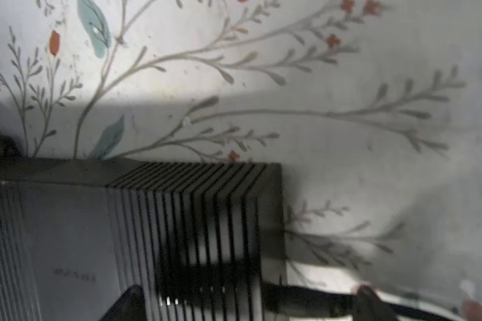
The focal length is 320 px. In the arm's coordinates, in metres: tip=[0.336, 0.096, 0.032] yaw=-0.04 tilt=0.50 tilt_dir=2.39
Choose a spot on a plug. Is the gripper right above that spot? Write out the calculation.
Plug: pixel (302, 304)
Where the gripper would land: (245, 303)
Offset right in the picture: about 0.014 m
Offset up in the picture: about -0.007 m
Picture right, in the arm's axes = (cos(yaw), sin(yaw)) = (cos(-0.04), sin(-0.04)) = (0.999, -0.040)
Picture up, in the arm's axes = (-sin(yaw), cos(yaw)) = (0.040, 0.999)
Move = offset right * picture right + offset up * picture up = 0.014 * (0.999, -0.040) + (-0.007) * (0.040, 0.999) = (0.014, -0.008) m
Goal = tip + move = (0.336, 0.096) + (0.014, -0.008) = (0.350, 0.088) m
Length of the move = sqrt(0.014^2 + (-0.008)^2) = 0.016 m
Lined up (within 0.02 m)? 0.016 < 0.02, so yes
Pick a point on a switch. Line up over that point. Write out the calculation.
Switch: pixel (78, 238)
Where the gripper would land: (245, 303)
Offset right in the picture: about -0.060 m
Offset up in the picture: about 0.011 m
Picture right, in the arm's axes = (cos(yaw), sin(yaw)) = (cos(-0.04), sin(-0.04)) = (0.999, -0.040)
Picture up, in the arm's axes = (-sin(yaw), cos(yaw)) = (0.040, 0.999)
Move = offset right * picture right + offset up * picture up = -0.060 * (0.999, -0.040) + 0.011 * (0.040, 0.999) = (-0.059, 0.013) m
Goal = tip + move = (0.336, 0.096) + (-0.059, 0.013) = (0.277, 0.109) m
Length of the move = sqrt((-0.059)^2 + 0.013^2) = 0.060 m
Already lined up (within 0.02 m)? 0.060 >= 0.02, so no
